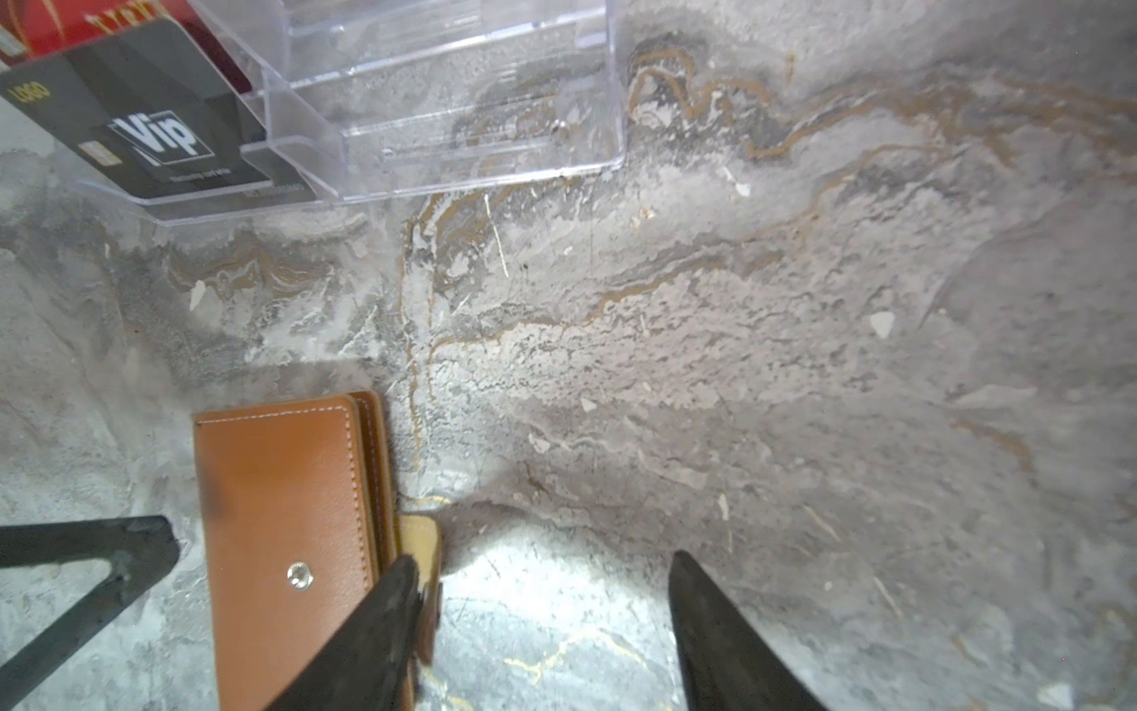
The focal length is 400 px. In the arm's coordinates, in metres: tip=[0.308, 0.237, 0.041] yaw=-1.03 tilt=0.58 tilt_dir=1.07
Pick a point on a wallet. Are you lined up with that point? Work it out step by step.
Wallet: at (305, 529)
Spot straight below the gripper: (566, 527)
Error right in the image ≈ -0.084 m
Error up in the image ≈ -0.004 m
Image right, in the arm's axes = (cos(yaw), sin(yaw)) = (cos(-1.03), sin(-1.03)) = (0.515, -0.857)
Image up, in the arm's axes = (-sin(yaw), cos(yaw)) = (0.857, 0.515)
Move = error right × image right + error up × image up = -0.084 × (0.515, -0.857) + (-0.004) × (0.857, 0.515) = (-0.047, 0.070) m
Goal = tip + move = (0.308, 0.237) + (-0.047, 0.070) = (0.261, 0.307) m
Length of the move = √((-0.047)² + 0.070²) = 0.084 m
Lined up (within 0.02 m)? 0.084 ≥ 0.02, so no
